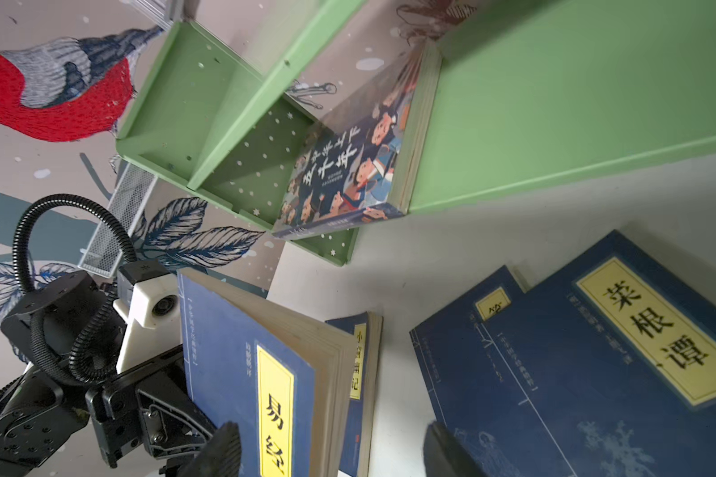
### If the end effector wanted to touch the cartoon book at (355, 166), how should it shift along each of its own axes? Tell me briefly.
Looks like 28 mm right, 31 mm up and 260 mm forward.

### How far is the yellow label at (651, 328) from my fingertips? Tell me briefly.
I estimate 233 mm.

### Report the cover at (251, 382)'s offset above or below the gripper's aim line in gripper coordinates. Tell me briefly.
Go 43 mm down.

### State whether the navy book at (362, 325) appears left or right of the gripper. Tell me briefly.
From what I can see, right.

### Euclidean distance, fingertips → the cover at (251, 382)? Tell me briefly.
Something like 86 mm.

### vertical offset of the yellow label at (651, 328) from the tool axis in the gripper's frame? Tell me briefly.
The gripper should go 37 mm down.

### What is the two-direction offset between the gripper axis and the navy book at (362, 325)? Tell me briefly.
It's 45 mm right and 174 mm down.

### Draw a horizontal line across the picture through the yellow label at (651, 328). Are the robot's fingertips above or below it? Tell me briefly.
The robot's fingertips appear below the yellow label at (651, 328) in the picture.

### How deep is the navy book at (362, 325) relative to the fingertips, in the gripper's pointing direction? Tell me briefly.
Looks like 278 mm.

